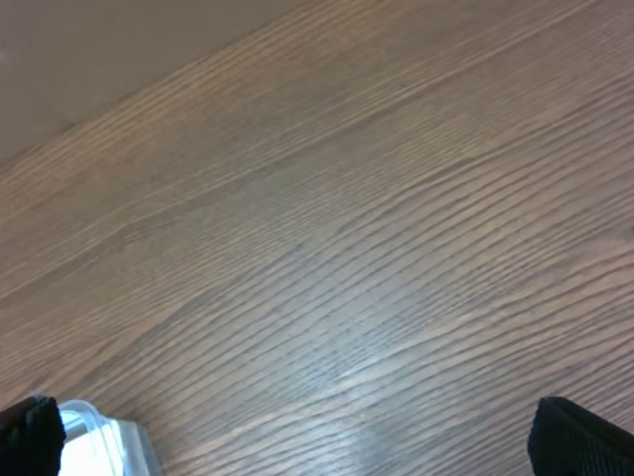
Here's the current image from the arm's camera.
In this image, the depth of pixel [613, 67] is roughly 45.9 centimetres.
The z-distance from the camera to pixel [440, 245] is 42.5 centimetres.
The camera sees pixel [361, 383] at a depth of 39.4 centimetres.
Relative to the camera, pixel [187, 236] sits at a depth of 46.4 centimetres.
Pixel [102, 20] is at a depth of 44.5 centimetres.
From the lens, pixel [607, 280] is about 39.5 centimetres away.
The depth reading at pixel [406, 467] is 36.8 centimetres.
